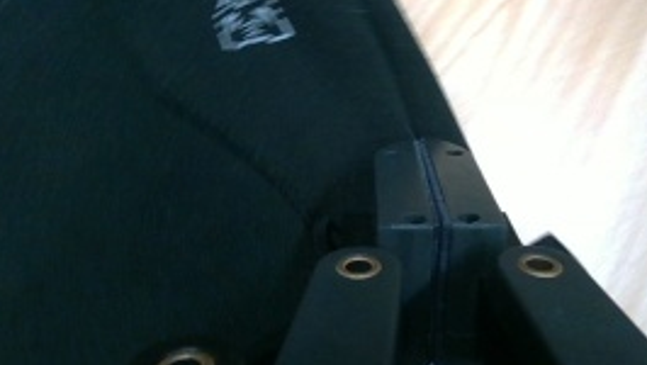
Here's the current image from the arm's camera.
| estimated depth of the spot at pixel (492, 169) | 12.5 cm. |
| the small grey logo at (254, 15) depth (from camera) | 11.3 cm. |
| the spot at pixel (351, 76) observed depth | 11.1 cm. |
